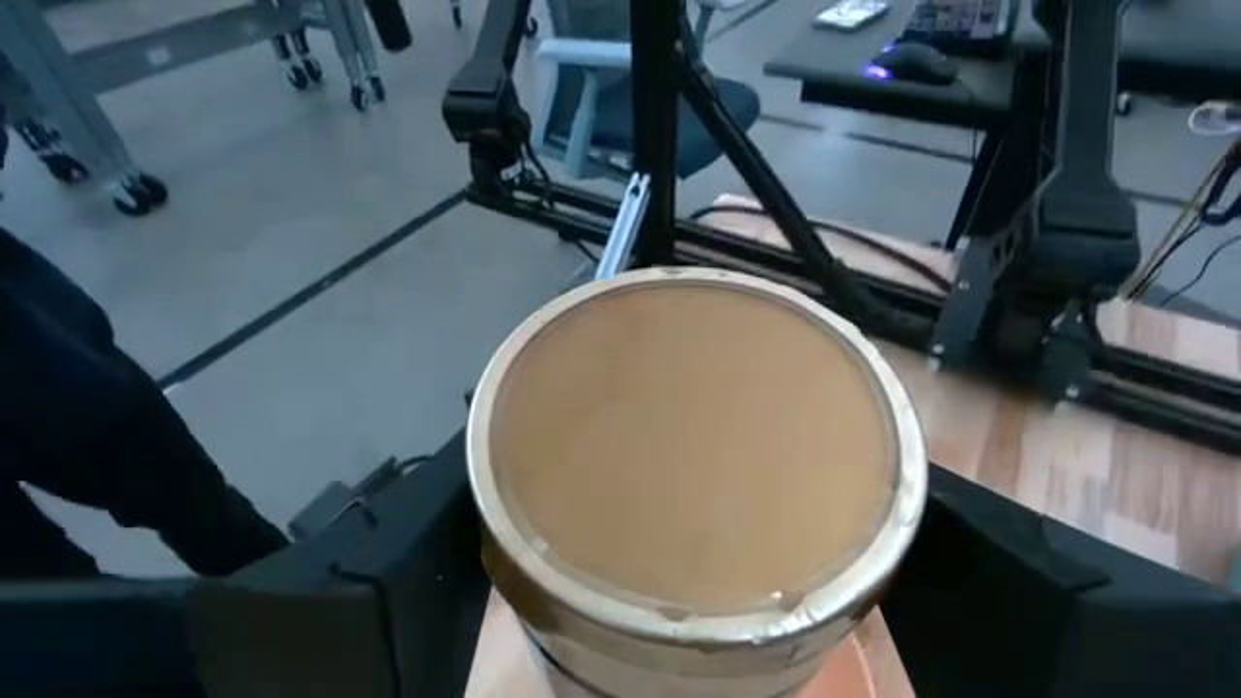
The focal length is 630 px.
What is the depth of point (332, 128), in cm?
305.2
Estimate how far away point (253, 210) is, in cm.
250.4
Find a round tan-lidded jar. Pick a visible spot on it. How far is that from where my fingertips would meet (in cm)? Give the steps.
Where the fingertips would meet: at (683, 459), depth ≈ 10.9 cm
Round tan-lidded jar: at (695, 443), depth ≈ 8.5 cm
Ahead = object depth − fingertip depth = 8.5 − 10.9 = -2.4 cm
Right of the fingertips ≈ -0.1 cm
Down from the fingertips ≈ -0.6 cm
Total distance = √(ahead² + right² + down²) = √((-2.4)² + (-0.1)² + (-0.6)²) = 2.5 cm
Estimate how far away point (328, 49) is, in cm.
361.5
